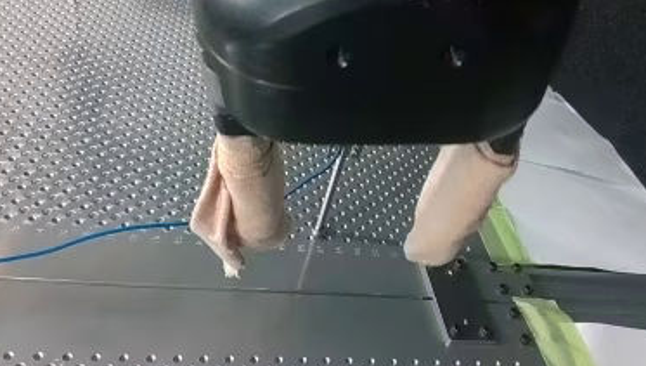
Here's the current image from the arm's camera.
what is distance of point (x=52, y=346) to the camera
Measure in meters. I'd estimate 0.400 meters.
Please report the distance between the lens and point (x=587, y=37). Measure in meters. It's 0.949 meters away.
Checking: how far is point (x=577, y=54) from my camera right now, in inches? Its depth is about 38.3 inches.
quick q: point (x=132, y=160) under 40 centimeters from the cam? No
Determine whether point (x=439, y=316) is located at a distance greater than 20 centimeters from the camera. Yes
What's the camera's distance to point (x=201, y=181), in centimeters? 58.0 centimeters from the camera.
